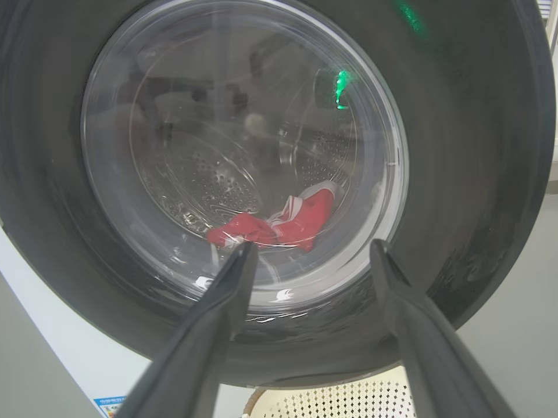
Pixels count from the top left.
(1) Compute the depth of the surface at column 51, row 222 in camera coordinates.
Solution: 31.2 centimeters.
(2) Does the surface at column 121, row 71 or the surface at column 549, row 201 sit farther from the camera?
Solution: The surface at column 549, row 201.
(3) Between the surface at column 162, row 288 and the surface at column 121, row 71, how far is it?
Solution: 23.8 centimeters.
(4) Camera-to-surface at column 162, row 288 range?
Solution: 35.5 centimeters.
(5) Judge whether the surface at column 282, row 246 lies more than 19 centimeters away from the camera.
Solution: Yep.
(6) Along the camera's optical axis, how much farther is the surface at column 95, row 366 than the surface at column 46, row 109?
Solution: 14.5 centimeters.
